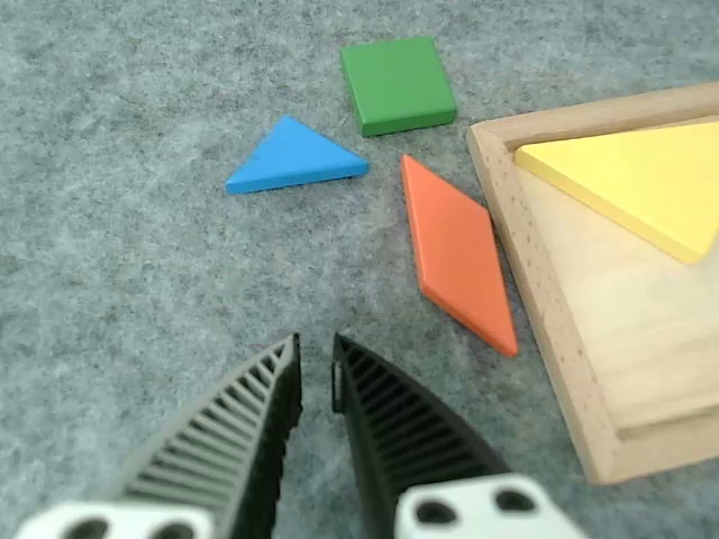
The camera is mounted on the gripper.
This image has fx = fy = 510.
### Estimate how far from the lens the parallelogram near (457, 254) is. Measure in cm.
15.2 cm

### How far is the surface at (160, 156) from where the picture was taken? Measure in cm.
17.0 cm

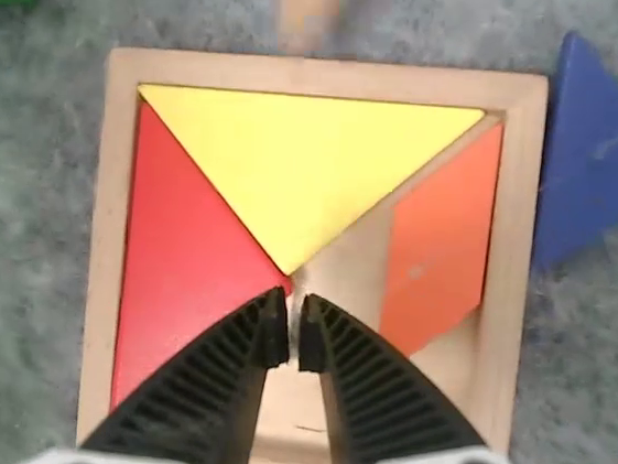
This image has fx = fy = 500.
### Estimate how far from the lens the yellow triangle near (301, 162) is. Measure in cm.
13.9 cm

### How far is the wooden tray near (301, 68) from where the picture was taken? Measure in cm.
13.9 cm

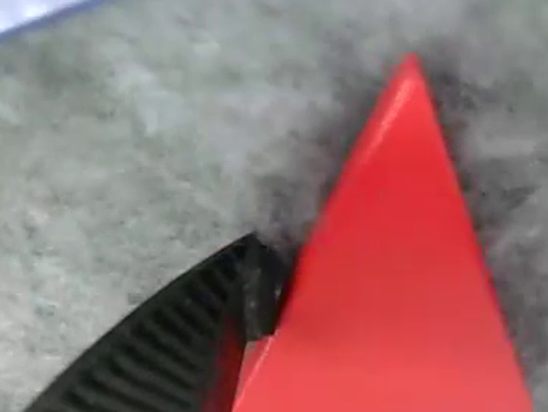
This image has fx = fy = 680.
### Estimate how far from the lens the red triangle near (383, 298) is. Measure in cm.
11.1 cm

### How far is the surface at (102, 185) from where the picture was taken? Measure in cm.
11.4 cm

